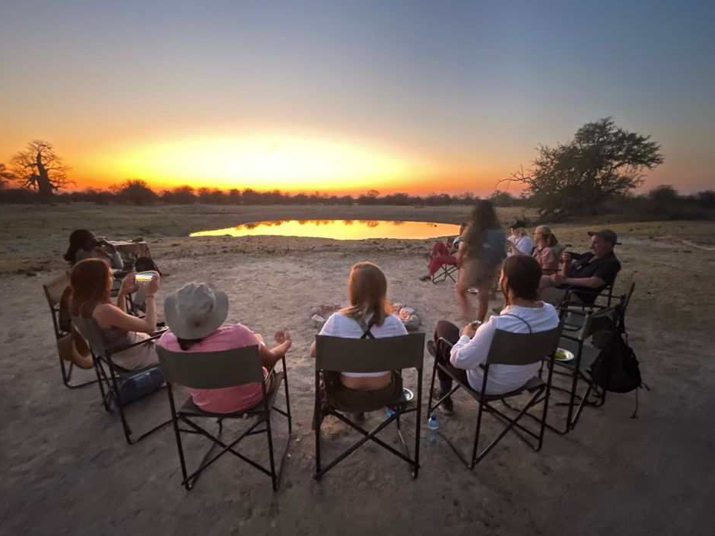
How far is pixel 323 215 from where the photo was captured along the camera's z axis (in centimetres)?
4634

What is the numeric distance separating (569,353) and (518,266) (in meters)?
1.44

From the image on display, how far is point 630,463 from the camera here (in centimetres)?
263

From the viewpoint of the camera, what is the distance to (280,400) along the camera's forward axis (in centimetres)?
350

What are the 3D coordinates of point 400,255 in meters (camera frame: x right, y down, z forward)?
(1.47, -0.43, 11.53)

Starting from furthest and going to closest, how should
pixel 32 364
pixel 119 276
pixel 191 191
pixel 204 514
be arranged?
pixel 191 191 → pixel 119 276 → pixel 32 364 → pixel 204 514

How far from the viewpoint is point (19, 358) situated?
4191 mm

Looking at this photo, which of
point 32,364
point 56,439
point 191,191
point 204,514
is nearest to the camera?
point 204,514

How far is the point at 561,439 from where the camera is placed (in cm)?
290

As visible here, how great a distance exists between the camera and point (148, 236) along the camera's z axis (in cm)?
1939

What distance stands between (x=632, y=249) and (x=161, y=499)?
14.5 meters

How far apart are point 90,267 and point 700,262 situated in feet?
43.0

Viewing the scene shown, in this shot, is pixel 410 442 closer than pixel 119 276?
Yes

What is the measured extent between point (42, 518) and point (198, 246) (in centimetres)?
1278

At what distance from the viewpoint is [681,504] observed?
7.48ft

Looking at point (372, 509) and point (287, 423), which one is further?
point (287, 423)

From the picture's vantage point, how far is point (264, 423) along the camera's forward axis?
3079 millimetres

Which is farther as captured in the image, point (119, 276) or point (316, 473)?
point (119, 276)

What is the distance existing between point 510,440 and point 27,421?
4.41 m

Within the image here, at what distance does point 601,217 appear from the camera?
25758 millimetres

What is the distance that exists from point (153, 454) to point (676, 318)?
24.6 feet

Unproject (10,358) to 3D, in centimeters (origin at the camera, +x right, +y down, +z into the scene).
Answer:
(-445, 116, 419)

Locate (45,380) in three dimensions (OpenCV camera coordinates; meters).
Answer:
(-3.56, 1.28, 3.73)
